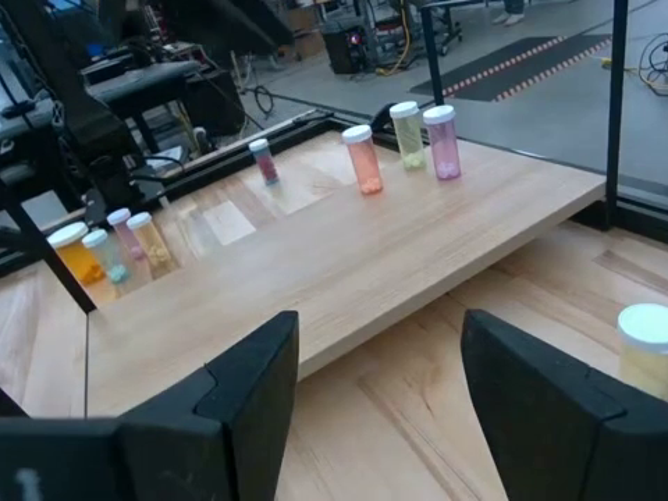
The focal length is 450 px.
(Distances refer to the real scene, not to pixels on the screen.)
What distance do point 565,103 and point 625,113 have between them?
0.428 metres

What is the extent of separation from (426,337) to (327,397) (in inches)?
3.19

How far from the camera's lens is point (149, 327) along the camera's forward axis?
0.351m

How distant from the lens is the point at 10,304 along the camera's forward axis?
58.0 centimetres

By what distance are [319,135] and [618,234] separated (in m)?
0.544

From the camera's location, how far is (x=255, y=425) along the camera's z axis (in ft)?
0.239

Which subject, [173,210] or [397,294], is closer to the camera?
[397,294]

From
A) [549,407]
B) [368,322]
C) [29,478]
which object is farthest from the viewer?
[368,322]

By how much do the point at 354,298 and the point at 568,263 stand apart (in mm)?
170

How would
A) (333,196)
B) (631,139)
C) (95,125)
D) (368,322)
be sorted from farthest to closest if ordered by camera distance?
(631,139) → (95,125) → (333,196) → (368,322)

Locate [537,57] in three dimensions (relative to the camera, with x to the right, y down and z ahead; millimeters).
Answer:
(1718, -1623, 3750)

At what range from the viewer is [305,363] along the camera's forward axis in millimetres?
273

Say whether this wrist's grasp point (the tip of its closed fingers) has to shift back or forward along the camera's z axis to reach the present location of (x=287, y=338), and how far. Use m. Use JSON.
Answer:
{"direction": "back", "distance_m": 0.018}

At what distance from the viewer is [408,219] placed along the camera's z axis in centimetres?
37.6

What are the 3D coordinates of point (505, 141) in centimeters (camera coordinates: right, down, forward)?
(100.3, -63.6, 261.0)

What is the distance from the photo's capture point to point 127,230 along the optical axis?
0.554 metres

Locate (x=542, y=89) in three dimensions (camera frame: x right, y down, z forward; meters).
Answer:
(1.479, -1.142, 3.167)

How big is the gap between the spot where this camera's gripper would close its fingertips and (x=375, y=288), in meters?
0.203

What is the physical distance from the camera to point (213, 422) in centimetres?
5.9

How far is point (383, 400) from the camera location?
28.7 cm

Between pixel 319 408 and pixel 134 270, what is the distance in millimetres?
357

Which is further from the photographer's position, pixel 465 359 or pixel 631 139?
pixel 631 139

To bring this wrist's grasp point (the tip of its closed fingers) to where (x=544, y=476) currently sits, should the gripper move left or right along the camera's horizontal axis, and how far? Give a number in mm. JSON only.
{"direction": "right", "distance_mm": 20}

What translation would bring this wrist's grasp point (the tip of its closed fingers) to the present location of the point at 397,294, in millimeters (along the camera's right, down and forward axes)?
(29, 10, 190)

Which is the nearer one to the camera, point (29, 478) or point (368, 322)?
point (29, 478)

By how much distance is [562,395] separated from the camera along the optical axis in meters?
0.064

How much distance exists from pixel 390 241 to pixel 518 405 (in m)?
0.281
